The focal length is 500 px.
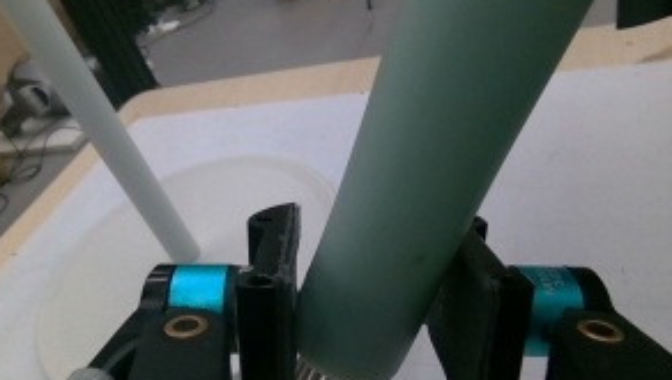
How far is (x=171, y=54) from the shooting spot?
2.560 meters

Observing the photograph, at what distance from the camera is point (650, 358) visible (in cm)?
6.5

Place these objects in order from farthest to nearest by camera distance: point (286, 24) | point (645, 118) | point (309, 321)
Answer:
1. point (286, 24)
2. point (645, 118)
3. point (309, 321)

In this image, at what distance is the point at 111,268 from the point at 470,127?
31.3cm

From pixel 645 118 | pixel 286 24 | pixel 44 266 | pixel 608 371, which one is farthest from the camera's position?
pixel 286 24

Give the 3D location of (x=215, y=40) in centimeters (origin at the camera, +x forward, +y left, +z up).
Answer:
(253.9, 61.0, 74.9)

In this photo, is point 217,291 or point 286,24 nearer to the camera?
point 217,291

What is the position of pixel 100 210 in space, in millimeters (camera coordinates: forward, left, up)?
(411, 199, -17)

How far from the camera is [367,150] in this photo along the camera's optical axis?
0.078 metres

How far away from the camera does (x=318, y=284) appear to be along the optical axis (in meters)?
0.087

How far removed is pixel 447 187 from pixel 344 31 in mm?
2211

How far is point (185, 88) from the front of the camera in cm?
59.7

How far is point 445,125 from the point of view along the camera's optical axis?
0.071 metres

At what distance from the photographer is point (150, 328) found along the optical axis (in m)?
0.069

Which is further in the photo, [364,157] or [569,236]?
[569,236]

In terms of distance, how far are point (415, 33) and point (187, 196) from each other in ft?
1.053

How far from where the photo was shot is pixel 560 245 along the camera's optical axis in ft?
0.874

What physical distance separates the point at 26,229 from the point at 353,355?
427 millimetres

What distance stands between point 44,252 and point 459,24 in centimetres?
40.9

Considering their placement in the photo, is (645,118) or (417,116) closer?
(417,116)

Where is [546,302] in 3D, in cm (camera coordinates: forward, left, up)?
(7.8, -3.3, -1.8)

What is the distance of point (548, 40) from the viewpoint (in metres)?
0.067

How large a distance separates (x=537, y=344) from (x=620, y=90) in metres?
0.332
